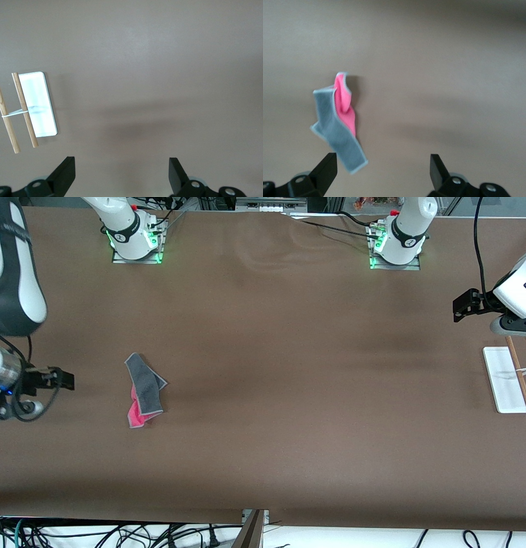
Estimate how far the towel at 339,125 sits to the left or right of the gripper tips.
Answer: Left: 12.9 centimeters
